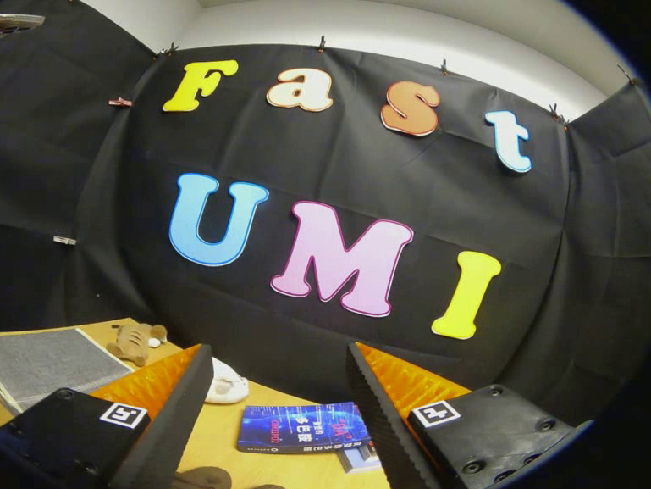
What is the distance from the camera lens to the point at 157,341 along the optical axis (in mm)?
708

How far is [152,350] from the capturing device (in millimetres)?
688

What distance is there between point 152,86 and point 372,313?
1.485 m

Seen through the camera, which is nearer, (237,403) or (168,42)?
(237,403)

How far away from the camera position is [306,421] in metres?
0.488

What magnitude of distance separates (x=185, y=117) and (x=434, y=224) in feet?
3.339

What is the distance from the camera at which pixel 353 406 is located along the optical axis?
55.2 cm

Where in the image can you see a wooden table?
(320, 486)

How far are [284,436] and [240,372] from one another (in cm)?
43.4

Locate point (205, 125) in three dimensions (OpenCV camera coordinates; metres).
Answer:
(-0.438, -0.516, 0.882)

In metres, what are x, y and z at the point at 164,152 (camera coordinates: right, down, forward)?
(-0.615, -0.410, 0.896)

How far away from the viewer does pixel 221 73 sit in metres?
0.900

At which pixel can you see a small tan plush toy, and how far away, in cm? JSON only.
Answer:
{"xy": [135, 340], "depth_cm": 60.9}

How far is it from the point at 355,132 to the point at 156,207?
772 millimetres

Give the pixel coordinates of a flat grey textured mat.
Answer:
(45, 363)

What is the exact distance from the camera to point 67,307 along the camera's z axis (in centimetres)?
77.6

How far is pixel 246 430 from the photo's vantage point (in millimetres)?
432

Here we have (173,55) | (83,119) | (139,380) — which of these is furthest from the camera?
(173,55)

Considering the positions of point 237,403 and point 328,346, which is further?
point 328,346

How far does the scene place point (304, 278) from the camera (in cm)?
80.7

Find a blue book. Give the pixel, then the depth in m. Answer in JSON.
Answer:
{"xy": [301, 427], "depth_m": 0.464}
